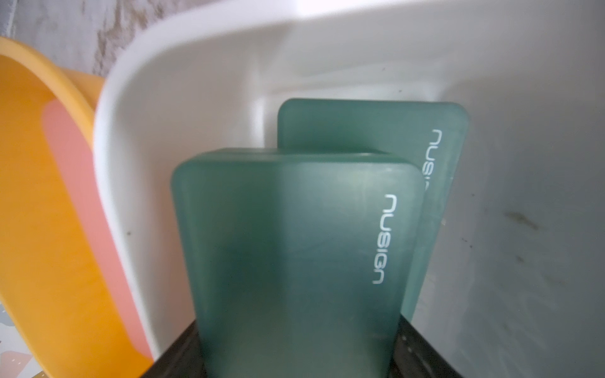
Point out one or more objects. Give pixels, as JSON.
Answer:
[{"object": "green pencil case", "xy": [295, 245]}]

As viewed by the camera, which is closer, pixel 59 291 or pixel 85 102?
pixel 85 102

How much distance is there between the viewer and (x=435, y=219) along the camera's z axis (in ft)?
0.287

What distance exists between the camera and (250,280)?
0.064 metres

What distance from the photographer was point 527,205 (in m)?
0.081

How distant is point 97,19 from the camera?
5.33 inches

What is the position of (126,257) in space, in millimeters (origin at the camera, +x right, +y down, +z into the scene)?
(-66, 22, 81)

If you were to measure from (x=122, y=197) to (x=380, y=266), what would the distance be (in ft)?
0.294

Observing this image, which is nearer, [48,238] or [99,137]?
[99,137]

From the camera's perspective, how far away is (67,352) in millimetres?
185

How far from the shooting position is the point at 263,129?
4.47 inches

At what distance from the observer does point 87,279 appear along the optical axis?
0.639ft

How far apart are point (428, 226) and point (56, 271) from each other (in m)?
0.274

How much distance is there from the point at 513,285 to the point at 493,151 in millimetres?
54

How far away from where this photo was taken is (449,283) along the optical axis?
0.369 feet

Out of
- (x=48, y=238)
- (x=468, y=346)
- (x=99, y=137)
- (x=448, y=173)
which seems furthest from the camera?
(x=48, y=238)

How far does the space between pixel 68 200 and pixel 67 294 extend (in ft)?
0.252

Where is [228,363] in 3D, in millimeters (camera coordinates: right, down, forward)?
(-24, 53, 72)
